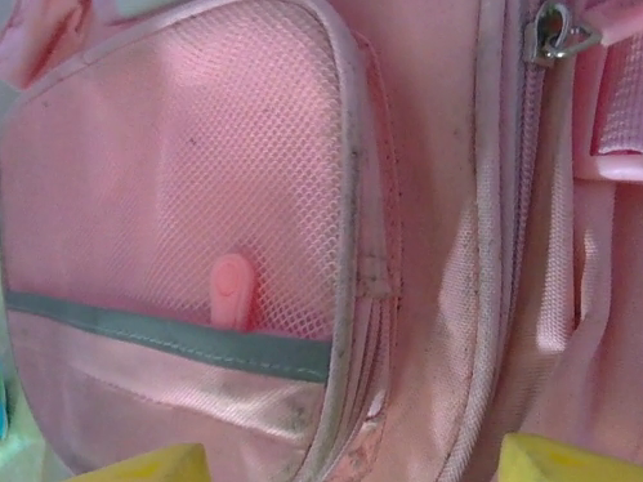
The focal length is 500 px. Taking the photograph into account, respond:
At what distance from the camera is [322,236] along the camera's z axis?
0.11 metres

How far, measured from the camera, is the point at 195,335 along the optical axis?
137 millimetres

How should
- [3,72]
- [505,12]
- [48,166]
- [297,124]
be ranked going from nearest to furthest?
[505,12], [297,124], [48,166], [3,72]

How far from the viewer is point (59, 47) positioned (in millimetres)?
211

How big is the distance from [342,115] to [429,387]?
65mm

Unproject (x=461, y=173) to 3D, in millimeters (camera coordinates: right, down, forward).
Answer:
(30, -14, 107)

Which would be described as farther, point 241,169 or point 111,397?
point 111,397

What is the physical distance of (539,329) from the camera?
0.11 meters

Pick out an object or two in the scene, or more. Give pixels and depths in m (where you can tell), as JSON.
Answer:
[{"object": "mesh pocket", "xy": [186, 150]}, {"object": "bag", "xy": [443, 251], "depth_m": 0.112}]

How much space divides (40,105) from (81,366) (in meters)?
0.11

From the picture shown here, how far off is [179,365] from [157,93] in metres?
0.08

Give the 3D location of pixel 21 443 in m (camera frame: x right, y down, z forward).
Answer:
(-0.283, 0.191, 0.471)

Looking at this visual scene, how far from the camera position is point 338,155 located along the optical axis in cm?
11.2

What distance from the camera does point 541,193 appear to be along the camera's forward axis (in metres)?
0.10

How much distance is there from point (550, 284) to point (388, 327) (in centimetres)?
3.6

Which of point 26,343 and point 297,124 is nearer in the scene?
point 297,124

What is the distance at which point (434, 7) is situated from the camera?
10.8 centimetres

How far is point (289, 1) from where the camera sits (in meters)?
0.12
